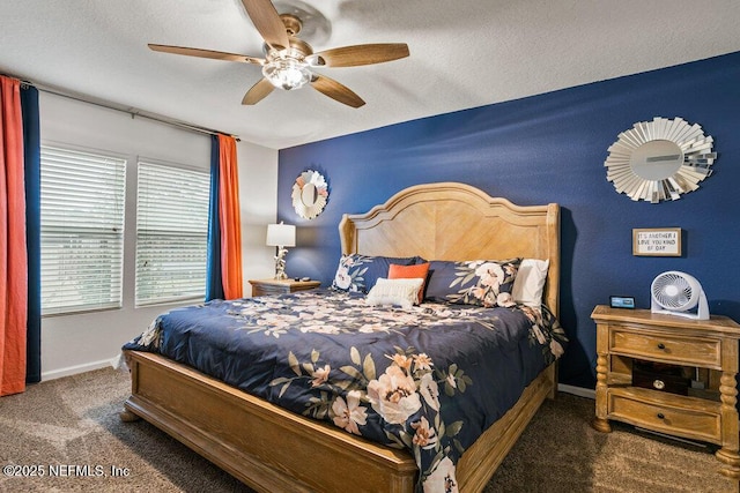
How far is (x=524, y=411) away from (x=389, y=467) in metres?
1.36

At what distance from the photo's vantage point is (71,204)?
3227 millimetres

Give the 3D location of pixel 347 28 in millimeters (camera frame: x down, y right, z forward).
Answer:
(-1280, -132, 2168)

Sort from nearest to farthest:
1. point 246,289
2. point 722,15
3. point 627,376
point 722,15 < point 627,376 < point 246,289

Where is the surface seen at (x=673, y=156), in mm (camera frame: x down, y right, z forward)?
(-616, 2074, 2529)

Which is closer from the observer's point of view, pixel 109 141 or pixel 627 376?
pixel 627 376

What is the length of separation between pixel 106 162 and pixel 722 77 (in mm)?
4870

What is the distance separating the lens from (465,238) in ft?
10.8

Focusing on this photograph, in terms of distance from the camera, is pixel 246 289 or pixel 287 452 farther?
pixel 246 289

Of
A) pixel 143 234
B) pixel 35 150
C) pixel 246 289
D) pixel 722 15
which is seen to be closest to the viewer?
pixel 722 15

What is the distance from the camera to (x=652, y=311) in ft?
7.82

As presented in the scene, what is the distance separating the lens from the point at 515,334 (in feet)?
6.80

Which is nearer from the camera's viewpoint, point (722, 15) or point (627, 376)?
point (722, 15)

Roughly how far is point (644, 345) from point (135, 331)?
4213 mm

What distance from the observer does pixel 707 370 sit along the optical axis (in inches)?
92.7

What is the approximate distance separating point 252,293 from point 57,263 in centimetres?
187

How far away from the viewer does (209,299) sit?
13.6ft

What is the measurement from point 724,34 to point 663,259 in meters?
1.39

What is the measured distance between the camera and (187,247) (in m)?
4.10

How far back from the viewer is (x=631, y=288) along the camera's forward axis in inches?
105

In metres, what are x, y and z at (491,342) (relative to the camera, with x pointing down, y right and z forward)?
(0.47, 0.60, 1.82)

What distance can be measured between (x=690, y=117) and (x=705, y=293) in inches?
46.8

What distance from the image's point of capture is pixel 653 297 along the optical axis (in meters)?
2.39
